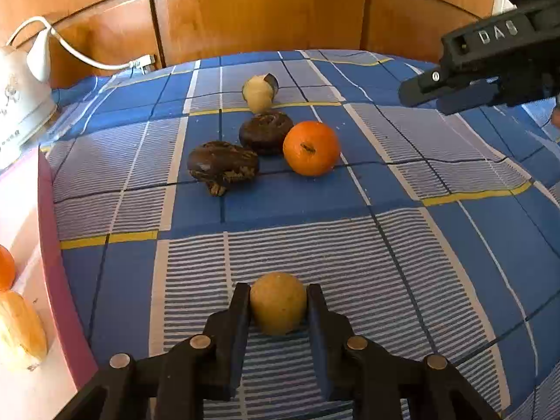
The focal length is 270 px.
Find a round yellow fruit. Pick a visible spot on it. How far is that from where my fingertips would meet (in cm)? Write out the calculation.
Where the fingertips would meet: at (276, 290), depth ≈ 13.1 cm
Round yellow fruit: at (277, 302), depth ≈ 10.6 cm
Ahead = object depth - fingertip depth = 10.6 - 13.1 = -2.5 cm
Right of the fingertips ≈ 0.1 cm
Down from the fingertips ≈ -0.2 cm
Distance = √(ahead² + right² + down²) = √((-2.5)² + 0.1² + (-0.2)²) = 2.5 cm
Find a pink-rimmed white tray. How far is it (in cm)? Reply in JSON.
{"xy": [47, 223], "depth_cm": 13.0}
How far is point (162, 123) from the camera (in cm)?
24.3
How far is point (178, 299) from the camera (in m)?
0.126
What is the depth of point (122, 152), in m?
0.212
